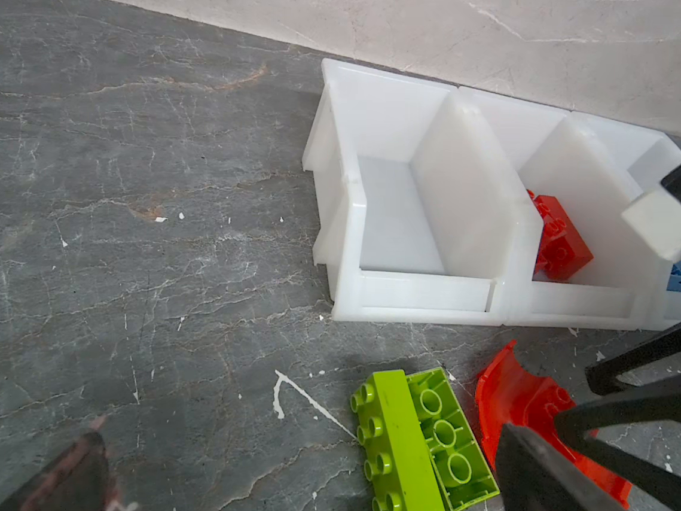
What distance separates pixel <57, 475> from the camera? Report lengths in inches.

Pixel <57, 475> sits about 2.9in away.

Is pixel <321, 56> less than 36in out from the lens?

yes

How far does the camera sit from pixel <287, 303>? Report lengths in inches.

Estimated at 10.4in.

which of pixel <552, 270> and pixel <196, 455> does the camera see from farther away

I'd go with pixel <552, 270>.

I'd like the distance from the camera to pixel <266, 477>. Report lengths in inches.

It's 8.1in away.

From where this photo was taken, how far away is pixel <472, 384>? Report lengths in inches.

I'd say 11.0in.

